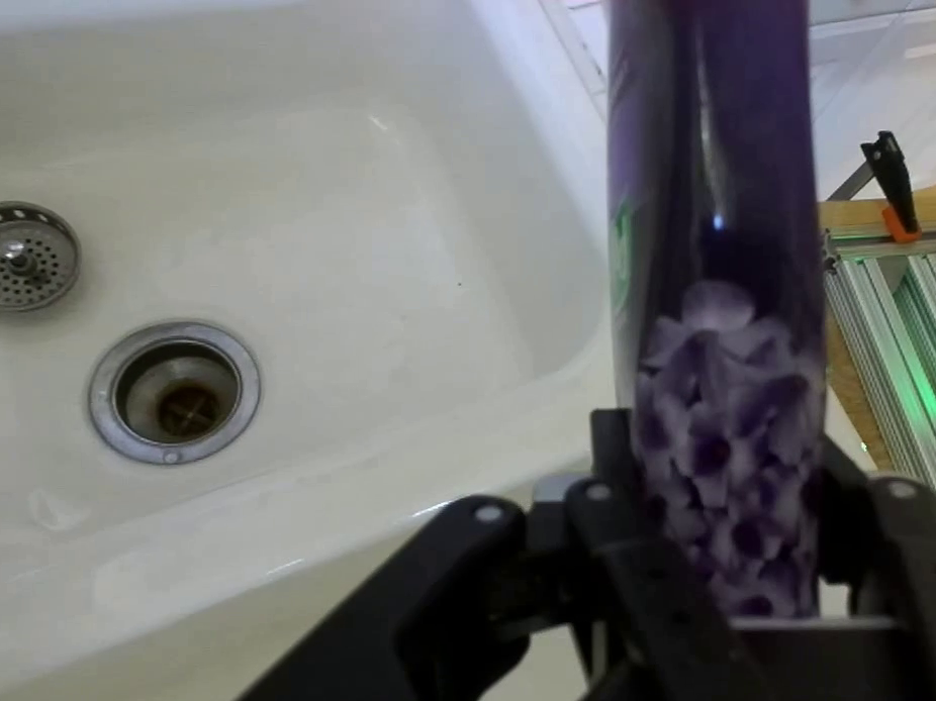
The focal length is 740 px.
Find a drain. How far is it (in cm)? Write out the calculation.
Location: (177, 377)
Endpoints: (174, 322), (174, 463)
Size in the image = 463 - 322 = 141 px
Actual size ≈ 10.7 cm
Distance = focal length · actual size / size in the image = 740 · 10.7 / 141 = 56.2 cm
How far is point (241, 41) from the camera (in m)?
0.556
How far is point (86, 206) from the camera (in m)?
0.569
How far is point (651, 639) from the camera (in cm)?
8.5
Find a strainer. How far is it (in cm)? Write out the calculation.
Location: (11, 251)
Endpoints: (10, 202), (10, 310)
Size in the image = 310 - 202 = 108 px
Actual size ≈ 7.9 cm
Distance = focal length · actual size / size in the image = 740 · 7.9 / 108 = 54.1 cm
